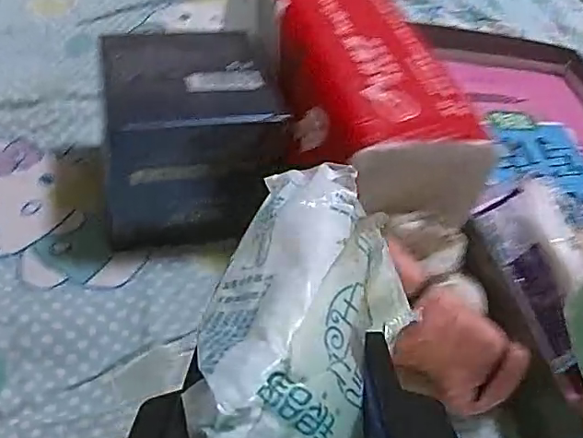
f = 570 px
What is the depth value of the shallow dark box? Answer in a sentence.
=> It's 21.4 centimetres away.
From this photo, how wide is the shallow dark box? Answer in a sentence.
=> It's about 7.3 centimetres across.
